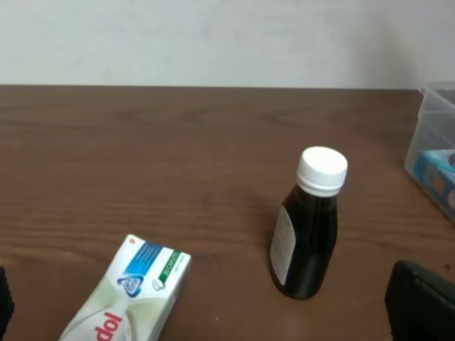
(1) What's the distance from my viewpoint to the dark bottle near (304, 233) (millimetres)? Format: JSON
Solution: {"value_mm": 266}
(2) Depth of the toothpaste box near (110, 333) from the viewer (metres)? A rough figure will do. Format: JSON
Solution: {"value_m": 0.23}
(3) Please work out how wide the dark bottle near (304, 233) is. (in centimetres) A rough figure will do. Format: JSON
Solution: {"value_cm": 4}
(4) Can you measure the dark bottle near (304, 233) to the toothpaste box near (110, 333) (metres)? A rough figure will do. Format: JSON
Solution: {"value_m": 0.14}
